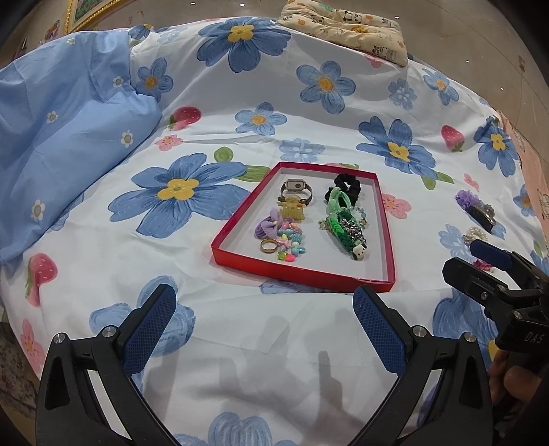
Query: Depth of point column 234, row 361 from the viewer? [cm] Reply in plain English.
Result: The depth of point column 234, row 361 is 12.1 cm.
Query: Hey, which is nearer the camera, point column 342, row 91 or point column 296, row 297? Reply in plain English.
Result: From the camera's viewpoint, the closer of point column 342, row 91 and point column 296, row 297 is point column 296, row 297.
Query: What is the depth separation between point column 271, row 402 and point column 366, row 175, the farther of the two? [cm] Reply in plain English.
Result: Seen from the camera, point column 366, row 175 lies further off than point column 271, row 402 by about 29.0 cm.
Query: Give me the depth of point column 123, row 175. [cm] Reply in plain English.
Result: The camera depth at point column 123, row 175 is 41.4 cm.
